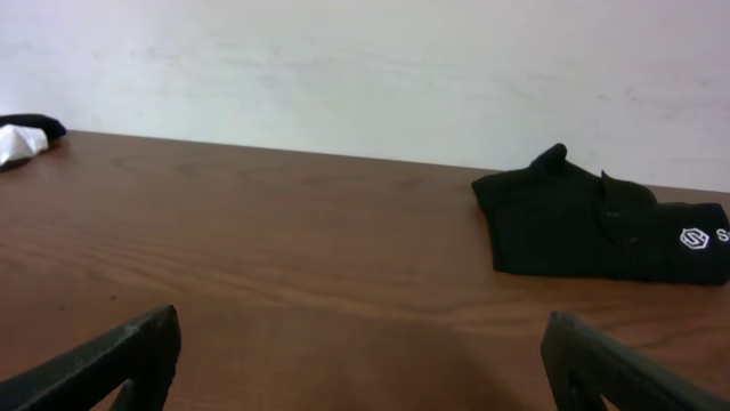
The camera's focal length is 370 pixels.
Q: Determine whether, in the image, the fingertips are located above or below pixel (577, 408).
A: In the image, the fingertips are above pixel (577, 408).
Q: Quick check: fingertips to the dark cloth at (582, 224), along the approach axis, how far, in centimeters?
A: Roughly 29.0 cm.
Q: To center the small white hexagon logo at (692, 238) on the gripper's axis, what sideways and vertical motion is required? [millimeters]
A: The alignment correction needed for the small white hexagon logo at (692, 238) in the tool frame is 322 mm to the right and 108 mm down.
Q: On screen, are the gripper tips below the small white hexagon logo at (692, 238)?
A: Yes.
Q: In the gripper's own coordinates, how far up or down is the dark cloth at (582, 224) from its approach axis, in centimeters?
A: For the arm to point straight at the dark cloth at (582, 224), its up/down shift in the gripper's frame is 11.8 cm down.
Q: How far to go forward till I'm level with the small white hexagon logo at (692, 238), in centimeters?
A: 24.3 cm from the fingertips.
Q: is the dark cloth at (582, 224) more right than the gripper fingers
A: yes
